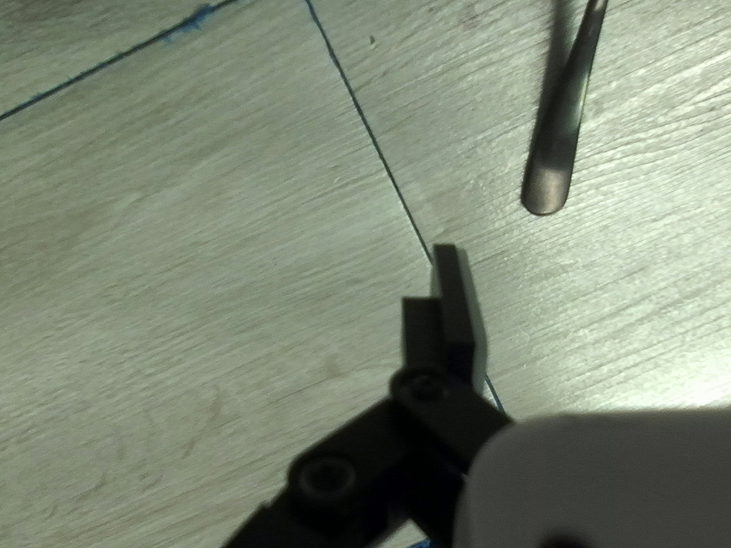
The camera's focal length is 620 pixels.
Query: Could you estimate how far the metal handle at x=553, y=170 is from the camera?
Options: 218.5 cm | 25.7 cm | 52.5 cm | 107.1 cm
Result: 25.7 cm
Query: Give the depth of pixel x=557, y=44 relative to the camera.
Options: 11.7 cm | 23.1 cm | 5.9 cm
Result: 23.1 cm
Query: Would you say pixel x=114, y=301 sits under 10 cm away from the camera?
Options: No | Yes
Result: No
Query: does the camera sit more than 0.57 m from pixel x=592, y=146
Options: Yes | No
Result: No
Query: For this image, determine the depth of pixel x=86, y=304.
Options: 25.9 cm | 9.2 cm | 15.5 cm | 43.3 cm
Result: 25.9 cm
